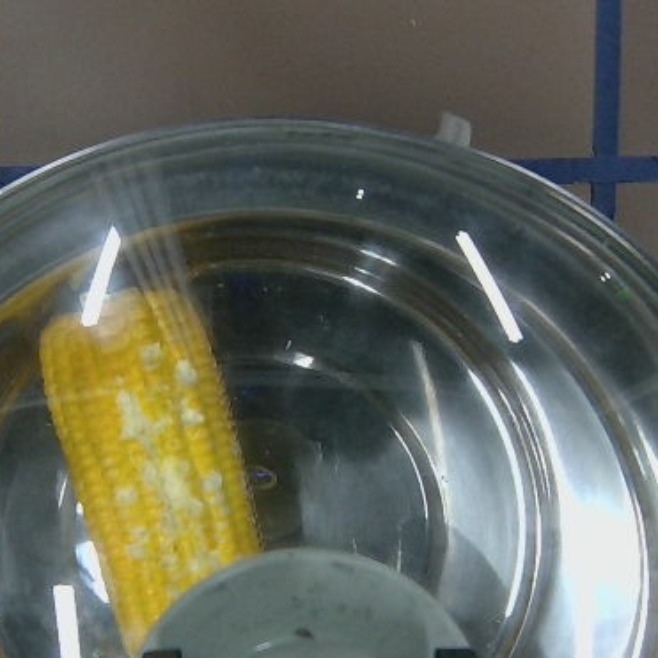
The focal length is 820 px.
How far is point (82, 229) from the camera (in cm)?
19.7
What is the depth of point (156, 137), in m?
0.19
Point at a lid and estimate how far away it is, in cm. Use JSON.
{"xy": [481, 401], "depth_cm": 23.7}
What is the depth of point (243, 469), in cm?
26.4
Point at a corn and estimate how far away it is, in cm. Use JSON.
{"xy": [133, 387], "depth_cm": 22.9}
